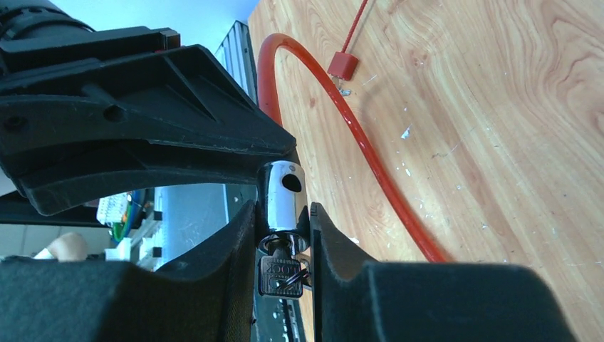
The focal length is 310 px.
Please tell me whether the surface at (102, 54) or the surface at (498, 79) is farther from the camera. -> the surface at (498, 79)
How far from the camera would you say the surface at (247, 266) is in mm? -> 98 millimeters
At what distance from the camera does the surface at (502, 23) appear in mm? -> 273 millimeters
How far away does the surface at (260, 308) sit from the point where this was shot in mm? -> 473 millimeters
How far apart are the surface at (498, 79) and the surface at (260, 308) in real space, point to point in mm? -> 429 millimeters
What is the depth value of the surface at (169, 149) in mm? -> 168 millimeters
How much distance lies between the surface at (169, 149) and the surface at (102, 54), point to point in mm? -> 54 millimeters
